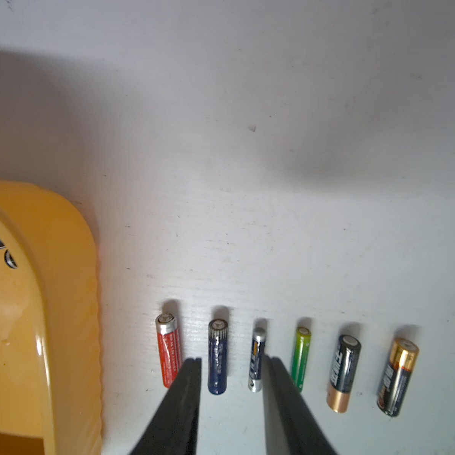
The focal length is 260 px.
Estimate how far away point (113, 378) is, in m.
0.19
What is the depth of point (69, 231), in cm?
13.7
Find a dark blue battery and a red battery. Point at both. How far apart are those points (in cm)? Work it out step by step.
Dark blue battery: at (219, 326), depth ≈ 16.8 cm
Red battery: at (166, 323), depth ≈ 16.6 cm
Difference across the image ≈ 3.5 cm
Depth difference = 16.8 − 16.6 = 0.2 cm
Distance = √(difference across the image² + depth difference²) = √(3.5² + 0.2²) = 3.5 cm
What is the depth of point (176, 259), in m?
0.17
